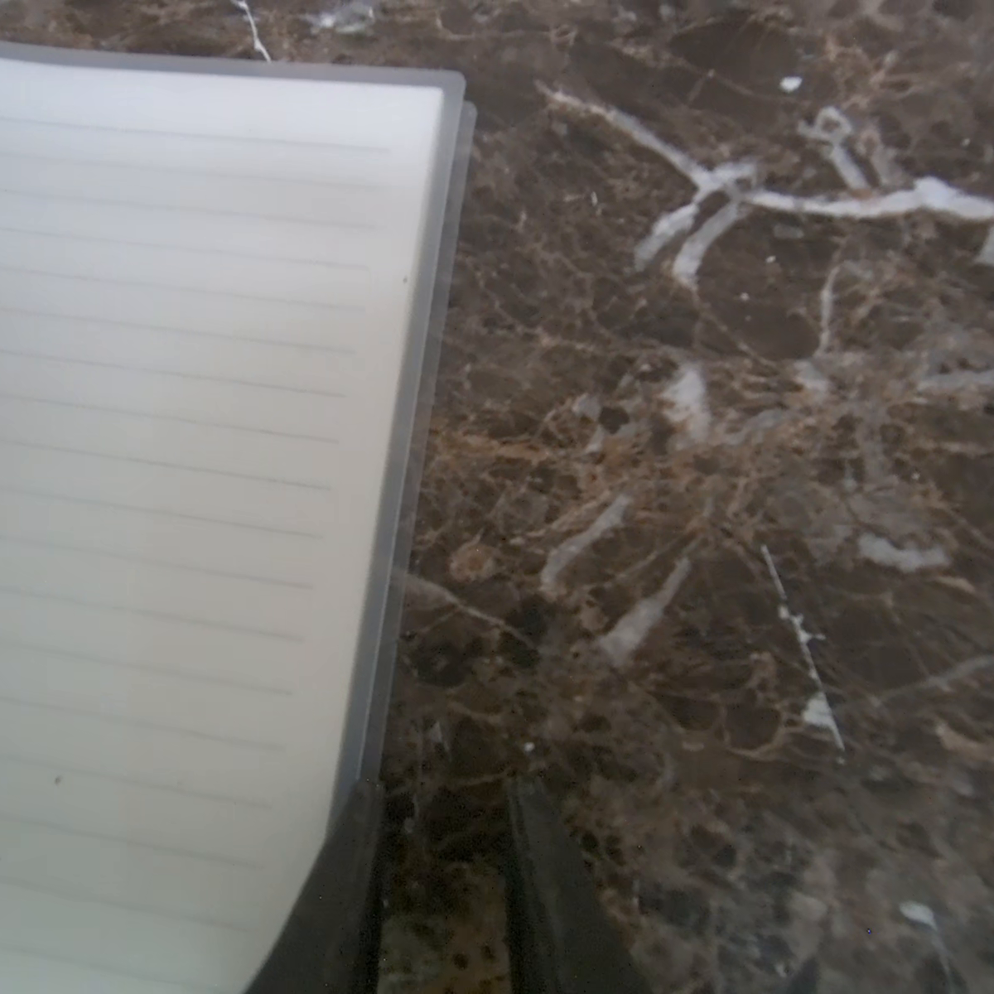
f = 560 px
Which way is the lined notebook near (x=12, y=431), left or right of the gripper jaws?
My answer: left.
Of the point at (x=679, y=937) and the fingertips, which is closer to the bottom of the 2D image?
The point at (x=679, y=937) is closer to the bottom edge than the fingertips.
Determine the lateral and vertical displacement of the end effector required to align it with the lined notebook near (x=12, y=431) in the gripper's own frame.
It's 8.9 cm left and 4.7 cm up.
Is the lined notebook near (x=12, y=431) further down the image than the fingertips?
No.
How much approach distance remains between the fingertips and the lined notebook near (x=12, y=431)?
Around 4.7 cm forward.
